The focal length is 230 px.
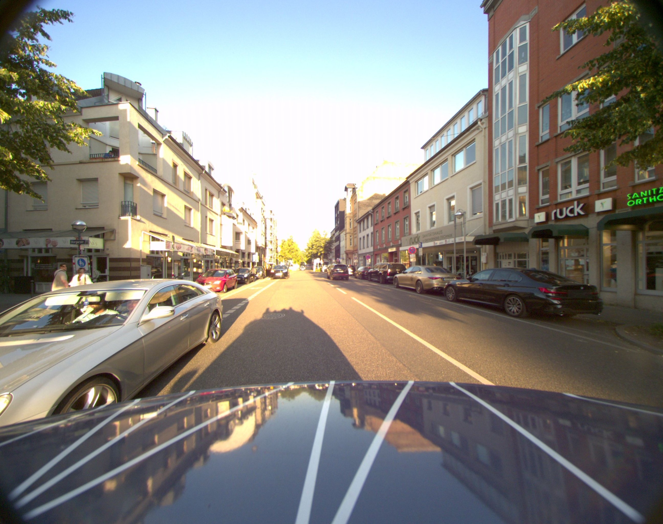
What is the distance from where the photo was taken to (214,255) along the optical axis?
2212 centimetres

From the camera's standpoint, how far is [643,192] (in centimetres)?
724

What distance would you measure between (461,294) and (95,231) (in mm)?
18728

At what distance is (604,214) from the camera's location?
8049 millimetres

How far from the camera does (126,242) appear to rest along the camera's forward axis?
1270 cm

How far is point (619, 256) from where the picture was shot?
7.75m

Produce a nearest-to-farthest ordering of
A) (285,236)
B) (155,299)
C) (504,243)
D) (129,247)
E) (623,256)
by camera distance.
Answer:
(155,299) < (623,256) < (504,243) < (129,247) < (285,236)

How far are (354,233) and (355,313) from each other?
40.5 meters

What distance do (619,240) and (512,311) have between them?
4.94 meters

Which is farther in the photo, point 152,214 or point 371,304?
point 152,214

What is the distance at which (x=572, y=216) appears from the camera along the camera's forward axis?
9.09 metres

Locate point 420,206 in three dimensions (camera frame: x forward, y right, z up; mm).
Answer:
(20962, 7898, 5253)

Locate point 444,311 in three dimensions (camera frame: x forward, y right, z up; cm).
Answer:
(802, 386, -160)

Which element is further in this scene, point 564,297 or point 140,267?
point 140,267

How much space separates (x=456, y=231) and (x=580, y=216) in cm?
581

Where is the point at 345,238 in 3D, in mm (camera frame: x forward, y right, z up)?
(50278, 2855, 5735)

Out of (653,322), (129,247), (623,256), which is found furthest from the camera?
(129,247)

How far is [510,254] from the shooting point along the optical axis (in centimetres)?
1280

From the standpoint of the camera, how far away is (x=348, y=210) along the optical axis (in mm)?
48220

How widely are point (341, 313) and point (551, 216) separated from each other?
1000 cm

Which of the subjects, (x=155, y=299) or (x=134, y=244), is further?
(x=134, y=244)

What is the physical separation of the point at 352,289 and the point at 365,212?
102 ft

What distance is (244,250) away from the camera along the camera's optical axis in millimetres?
38051
